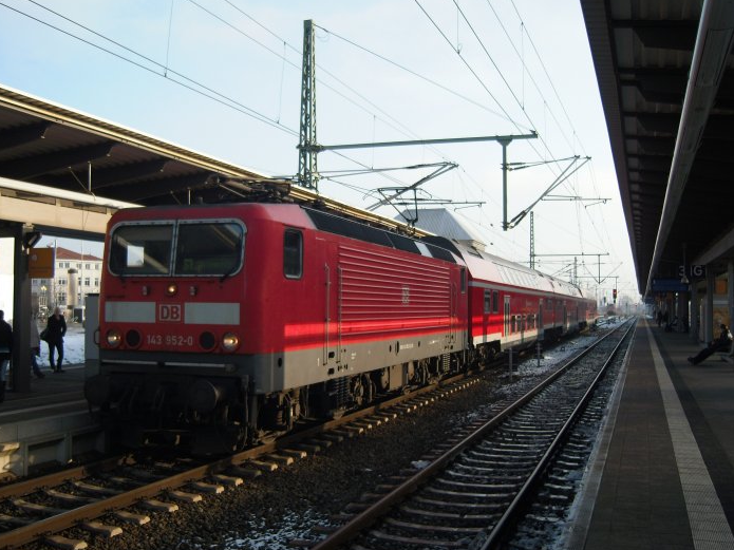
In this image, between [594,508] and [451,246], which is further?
[451,246]

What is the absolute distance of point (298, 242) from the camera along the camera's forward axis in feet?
31.3

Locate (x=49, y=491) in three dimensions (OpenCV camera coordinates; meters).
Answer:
(-3.24, 2.21, 7.54)

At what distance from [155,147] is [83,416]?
14.5 feet

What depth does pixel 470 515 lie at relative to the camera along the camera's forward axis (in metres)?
7.30

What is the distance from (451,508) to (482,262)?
46.0 ft

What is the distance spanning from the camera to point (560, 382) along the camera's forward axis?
63.6 ft

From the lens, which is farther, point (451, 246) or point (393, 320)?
point (451, 246)

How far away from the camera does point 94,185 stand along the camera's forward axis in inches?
526

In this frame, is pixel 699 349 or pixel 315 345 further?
pixel 699 349

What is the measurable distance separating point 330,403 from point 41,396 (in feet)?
15.9

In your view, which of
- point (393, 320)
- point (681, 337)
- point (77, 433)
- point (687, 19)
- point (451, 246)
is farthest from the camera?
point (681, 337)

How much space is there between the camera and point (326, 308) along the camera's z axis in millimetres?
10314

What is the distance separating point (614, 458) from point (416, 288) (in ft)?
19.0

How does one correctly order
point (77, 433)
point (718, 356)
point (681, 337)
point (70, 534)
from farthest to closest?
point (681, 337) → point (718, 356) → point (77, 433) → point (70, 534)

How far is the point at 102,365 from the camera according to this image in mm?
9316

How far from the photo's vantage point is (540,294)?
30.6m

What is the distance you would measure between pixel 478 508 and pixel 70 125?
7341 millimetres

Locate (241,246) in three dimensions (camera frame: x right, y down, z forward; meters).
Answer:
(-1.50, -0.34, 8.82)

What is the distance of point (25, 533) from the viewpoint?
605 cm

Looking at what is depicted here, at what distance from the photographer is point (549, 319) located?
3315 centimetres

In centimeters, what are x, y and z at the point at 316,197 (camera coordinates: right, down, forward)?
(-88, -134, 1288)

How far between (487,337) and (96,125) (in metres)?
13.0
